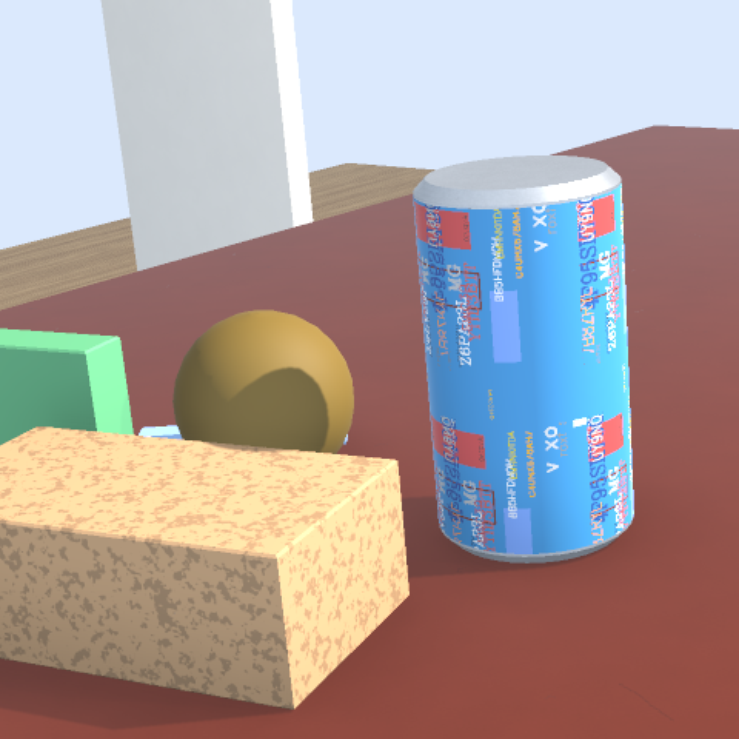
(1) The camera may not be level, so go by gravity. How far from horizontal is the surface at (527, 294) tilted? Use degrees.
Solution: 90
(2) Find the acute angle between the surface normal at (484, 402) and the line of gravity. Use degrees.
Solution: 90
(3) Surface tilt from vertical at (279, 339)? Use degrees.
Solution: 55
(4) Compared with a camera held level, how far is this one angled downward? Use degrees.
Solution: 17
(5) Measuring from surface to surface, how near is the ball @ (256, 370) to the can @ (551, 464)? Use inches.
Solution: 1.8
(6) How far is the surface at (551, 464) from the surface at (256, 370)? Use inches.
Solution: 4.7
